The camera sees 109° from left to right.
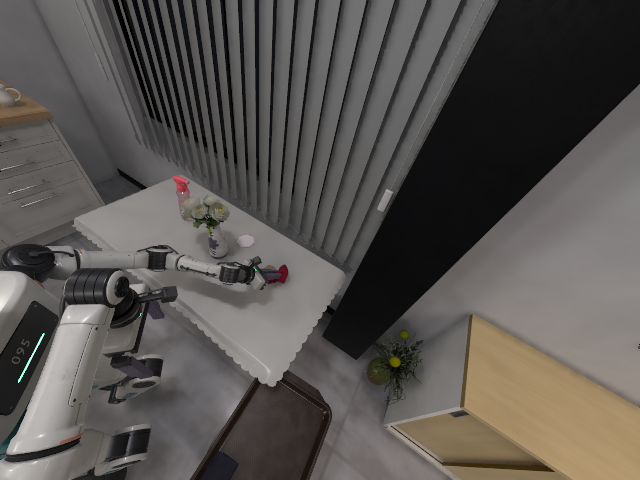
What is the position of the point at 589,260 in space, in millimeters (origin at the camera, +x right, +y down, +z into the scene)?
(893, 68, 762)

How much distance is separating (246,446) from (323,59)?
1.280 meters

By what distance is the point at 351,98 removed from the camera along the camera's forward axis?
2.597ft

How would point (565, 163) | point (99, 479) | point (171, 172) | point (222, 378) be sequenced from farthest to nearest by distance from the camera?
point (171, 172) > point (222, 378) > point (99, 479) > point (565, 163)

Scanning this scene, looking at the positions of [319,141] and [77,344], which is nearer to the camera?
[77,344]

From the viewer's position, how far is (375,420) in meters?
1.403

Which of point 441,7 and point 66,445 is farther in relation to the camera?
point 441,7

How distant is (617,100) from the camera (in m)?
0.433

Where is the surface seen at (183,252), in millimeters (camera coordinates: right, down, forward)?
(-652, 60, 1099)

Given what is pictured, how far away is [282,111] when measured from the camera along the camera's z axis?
37.16 inches

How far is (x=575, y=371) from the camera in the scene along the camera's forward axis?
1.017m

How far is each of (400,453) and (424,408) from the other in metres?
0.512

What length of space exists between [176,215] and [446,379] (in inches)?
61.27

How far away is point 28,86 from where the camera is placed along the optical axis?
5.395ft

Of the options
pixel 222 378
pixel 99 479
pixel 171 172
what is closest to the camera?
pixel 99 479

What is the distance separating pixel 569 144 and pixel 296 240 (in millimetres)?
1251

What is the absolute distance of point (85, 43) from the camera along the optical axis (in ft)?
4.857

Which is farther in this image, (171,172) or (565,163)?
(171,172)

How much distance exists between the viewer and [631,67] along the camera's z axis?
40.5cm

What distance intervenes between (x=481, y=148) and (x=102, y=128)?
9.377ft

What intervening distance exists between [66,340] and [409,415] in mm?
1379

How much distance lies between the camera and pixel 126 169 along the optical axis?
2278 mm

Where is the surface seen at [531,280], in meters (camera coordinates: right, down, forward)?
(0.822, 0.157, 0.893)
